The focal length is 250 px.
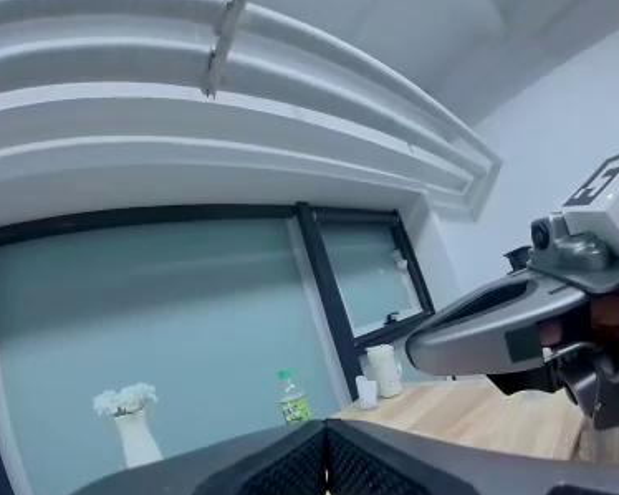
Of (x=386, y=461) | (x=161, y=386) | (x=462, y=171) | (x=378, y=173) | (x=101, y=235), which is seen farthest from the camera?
(x=462, y=171)

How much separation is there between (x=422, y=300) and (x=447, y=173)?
1.203 metres

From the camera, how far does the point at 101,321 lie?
827 mm

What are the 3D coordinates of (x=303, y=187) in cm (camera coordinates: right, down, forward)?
(-3.2, -33.0, 139.4)

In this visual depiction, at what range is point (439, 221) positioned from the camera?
1.818 metres

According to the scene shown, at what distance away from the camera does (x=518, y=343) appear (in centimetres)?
8.9

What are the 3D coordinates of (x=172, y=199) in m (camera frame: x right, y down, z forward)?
(-0.635, -0.241, 1.114)

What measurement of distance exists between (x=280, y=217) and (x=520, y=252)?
170.1 cm

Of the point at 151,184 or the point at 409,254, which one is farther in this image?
the point at 409,254

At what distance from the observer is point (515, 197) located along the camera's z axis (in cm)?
200.7

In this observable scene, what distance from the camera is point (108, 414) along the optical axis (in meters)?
0.396

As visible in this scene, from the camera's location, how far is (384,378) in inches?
30.64

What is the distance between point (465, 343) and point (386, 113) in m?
1.474

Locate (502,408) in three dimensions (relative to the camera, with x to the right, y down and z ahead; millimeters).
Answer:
(441, 344, 403)

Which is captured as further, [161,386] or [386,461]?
[161,386]

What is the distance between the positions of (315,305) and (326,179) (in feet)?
2.290

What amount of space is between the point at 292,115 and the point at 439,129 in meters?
1.379

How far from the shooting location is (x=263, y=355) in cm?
111.4

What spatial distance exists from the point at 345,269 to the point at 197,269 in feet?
2.910

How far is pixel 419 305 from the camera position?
180.5cm

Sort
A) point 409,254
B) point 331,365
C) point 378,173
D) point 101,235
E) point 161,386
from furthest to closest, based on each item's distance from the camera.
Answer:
1. point 409,254
2. point 378,173
3. point 331,365
4. point 101,235
5. point 161,386

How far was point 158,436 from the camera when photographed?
2.407 ft

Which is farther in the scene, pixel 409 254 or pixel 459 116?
pixel 459 116
